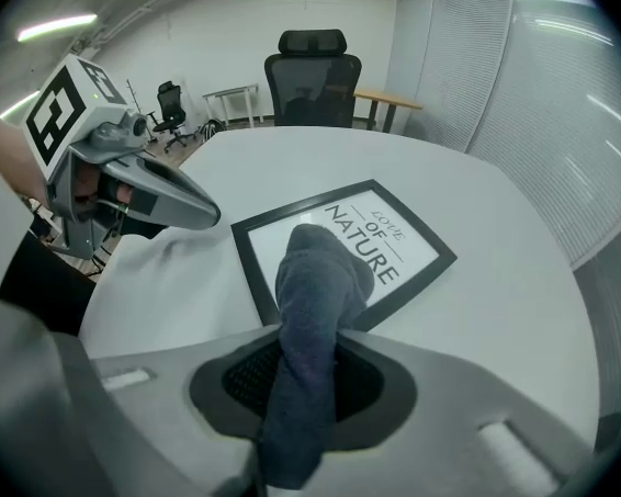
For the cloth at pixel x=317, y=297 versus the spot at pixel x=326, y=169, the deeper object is the spot at pixel x=326, y=169.
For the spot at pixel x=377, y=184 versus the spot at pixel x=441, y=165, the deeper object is the spot at pixel x=441, y=165.
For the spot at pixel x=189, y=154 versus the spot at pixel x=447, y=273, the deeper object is the spot at pixel x=189, y=154.
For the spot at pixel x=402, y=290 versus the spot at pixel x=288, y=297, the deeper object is the spot at pixel x=402, y=290.
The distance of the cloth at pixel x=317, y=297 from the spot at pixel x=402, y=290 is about 9.3 cm.
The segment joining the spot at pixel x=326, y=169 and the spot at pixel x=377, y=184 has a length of 8.8 cm.
